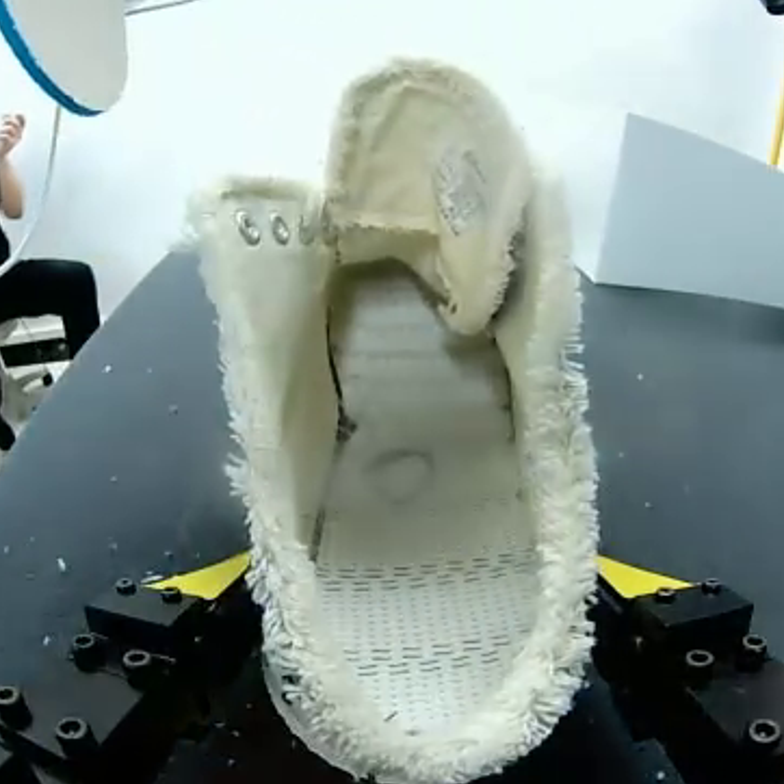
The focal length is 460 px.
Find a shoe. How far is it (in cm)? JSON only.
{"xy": [423, 518], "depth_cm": 12.1}
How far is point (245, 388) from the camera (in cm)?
9.1
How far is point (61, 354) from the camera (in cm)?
146.3
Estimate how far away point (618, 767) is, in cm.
7.9
